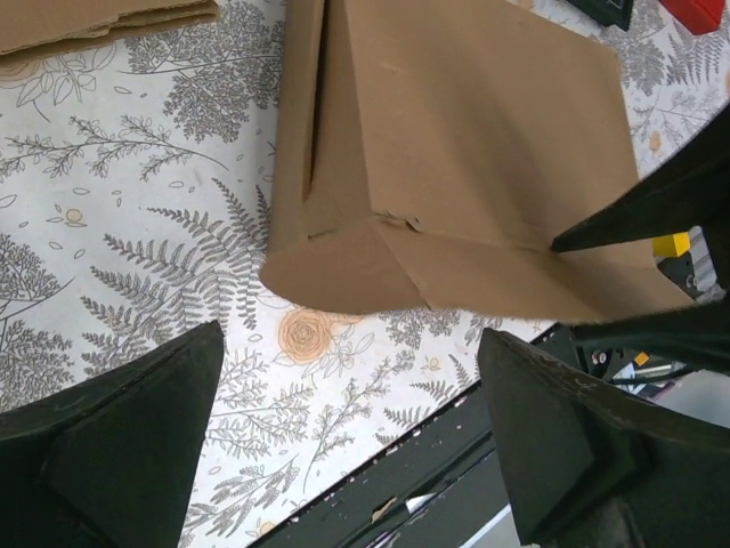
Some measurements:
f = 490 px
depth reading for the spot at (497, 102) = 0.30 meters.
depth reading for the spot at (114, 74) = 0.28 meters.
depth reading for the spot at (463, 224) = 0.24 meters.
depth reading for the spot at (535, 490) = 0.10 meters.
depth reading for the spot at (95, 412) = 0.08 meters.
